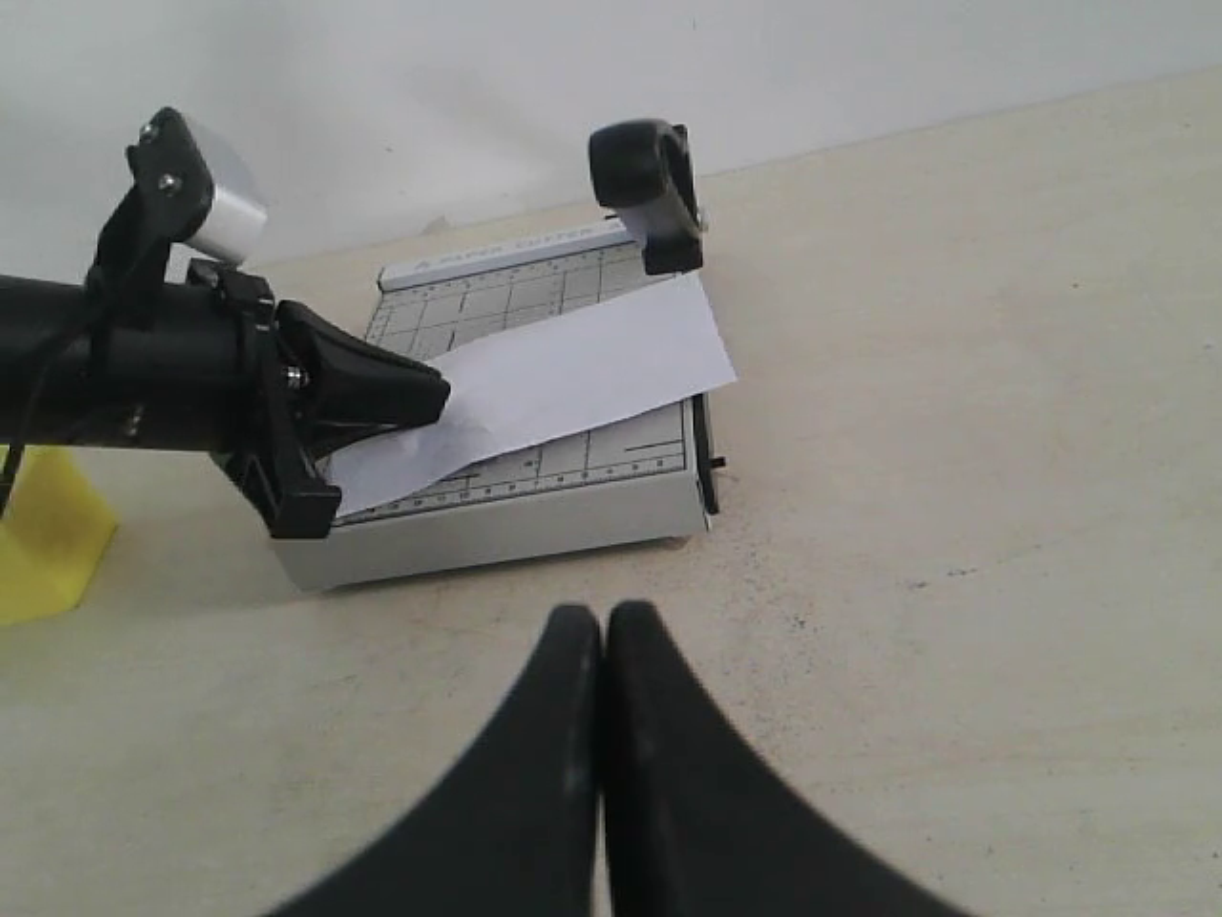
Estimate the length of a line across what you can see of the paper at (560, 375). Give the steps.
Physical size ≈ 18.2 cm
Opposite edges: (332, 456), (714, 322)
Size in the image = √((714 − 332)² + (456 − 322)²) = 405 px
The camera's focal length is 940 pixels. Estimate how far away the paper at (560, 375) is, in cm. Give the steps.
Depth = focal length × physical size ÷ size in the image = 940 × 18.2 ÷ 405 = 42.2 cm
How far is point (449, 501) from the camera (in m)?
0.377
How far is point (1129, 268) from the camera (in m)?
0.452
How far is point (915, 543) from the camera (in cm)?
35.0
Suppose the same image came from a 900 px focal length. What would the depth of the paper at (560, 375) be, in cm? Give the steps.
Depth = focal length × physical size ÷ size in the image = 900 × 18.2 ÷ 405 = 40.4 cm
